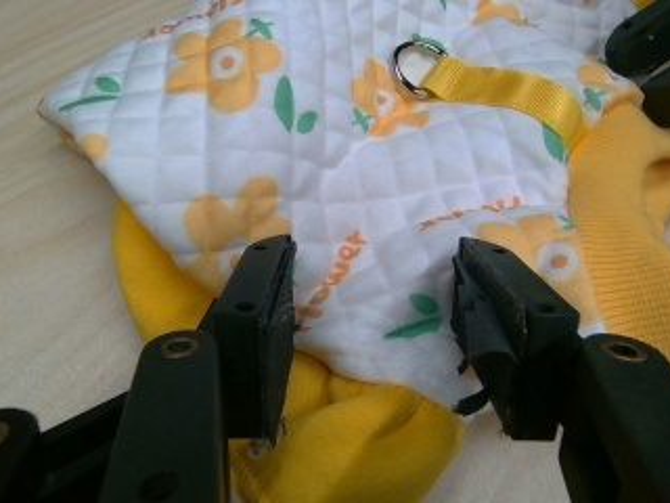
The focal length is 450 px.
Along the viewing direction, how far away is point (520,418)? Measure in centimetres. Number only. -> 7.4
How far does the camera sit from point (218,432)? Measure in centimetres. Number only. -> 5.3
Along the viewing direction, how far away is point (453,204)? Measure in centimetres. Number only. -> 10.4
What's the depth of point (423,158) in this frame? Measure in centimetres. Number only. -> 11.1
Please tell me the depth of point (354,235) as seen from the camera. Measure in centimetres. Number only. -> 10.2
How far is point (467,265) from me, looking through this camera? Measure in centimetres. Number only. -> 9.0
